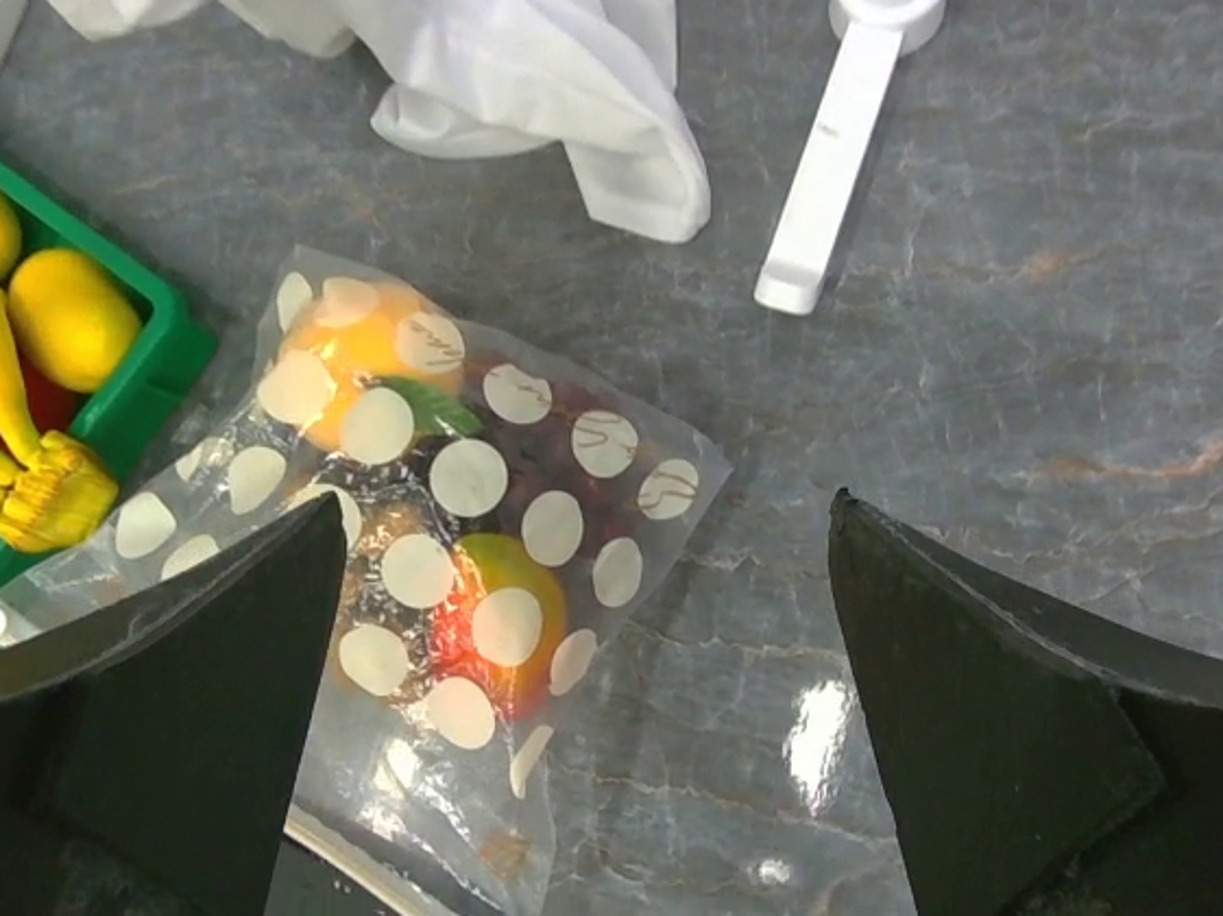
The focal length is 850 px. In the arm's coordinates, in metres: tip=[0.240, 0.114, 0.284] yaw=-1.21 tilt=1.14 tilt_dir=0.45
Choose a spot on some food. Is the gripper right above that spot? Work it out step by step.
Food: pixel (73, 321)
Spot straight below the gripper: (704, 590)
Error right in the image ≈ -0.300 m
Error up in the image ≈ 0.130 m
Image right, in the arm's axes = (cos(yaw), sin(yaw)) = (cos(-1.21), sin(-1.21)) = (0.353, -0.936)
Image up, in the arm's axes = (-sin(yaw), cos(yaw)) = (0.936, 0.353)
Move = error right × image right + error up × image up = -0.300 × (0.353, -0.936) + 0.130 × (0.936, 0.353) = (0.016, 0.327) m
New position = tip + move = (0.240, 0.114) + (0.016, 0.327) = (0.256, 0.441) m
Distance to move = √(0.016² + 0.327²) = 0.327 m
Lined up (within 0.02 m)? 0.327 ≥ 0.02, so no
